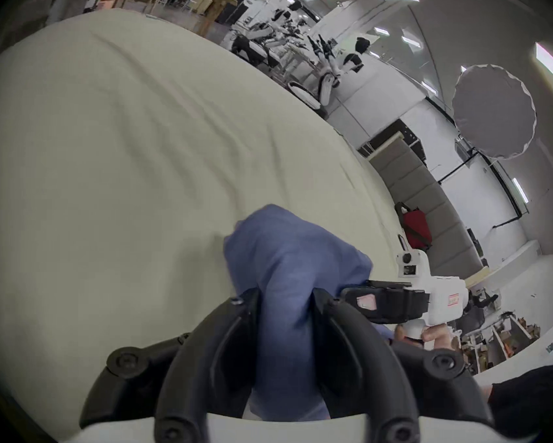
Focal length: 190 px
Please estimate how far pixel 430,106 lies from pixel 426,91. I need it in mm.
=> 1293 mm
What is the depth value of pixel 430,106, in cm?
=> 462.7 cm
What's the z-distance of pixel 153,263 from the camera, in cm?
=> 12.4 cm
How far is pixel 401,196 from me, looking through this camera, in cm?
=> 107.4 cm
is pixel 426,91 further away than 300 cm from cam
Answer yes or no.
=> Yes
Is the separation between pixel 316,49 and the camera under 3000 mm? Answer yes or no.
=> Yes
